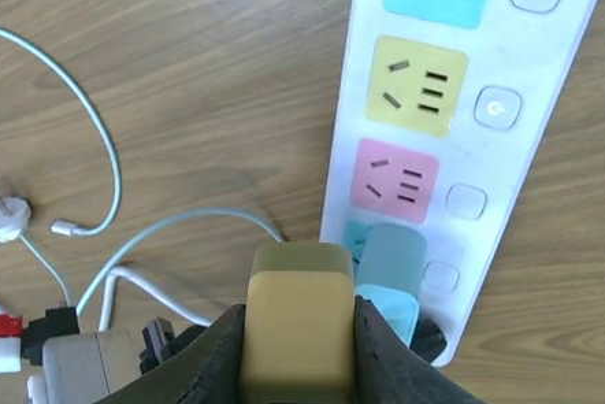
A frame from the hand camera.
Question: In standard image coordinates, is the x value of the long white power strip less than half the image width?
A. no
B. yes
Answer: A

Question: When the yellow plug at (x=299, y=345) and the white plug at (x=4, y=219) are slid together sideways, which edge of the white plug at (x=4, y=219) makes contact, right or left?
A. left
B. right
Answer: B

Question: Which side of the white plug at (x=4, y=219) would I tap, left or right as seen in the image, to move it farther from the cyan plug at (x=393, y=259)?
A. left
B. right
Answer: B

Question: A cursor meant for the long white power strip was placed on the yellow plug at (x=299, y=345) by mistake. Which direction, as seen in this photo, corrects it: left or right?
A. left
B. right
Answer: B

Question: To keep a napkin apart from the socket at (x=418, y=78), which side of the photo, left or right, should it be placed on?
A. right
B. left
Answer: B

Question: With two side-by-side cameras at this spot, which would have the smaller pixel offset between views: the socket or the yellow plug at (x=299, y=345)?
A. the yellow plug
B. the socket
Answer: B

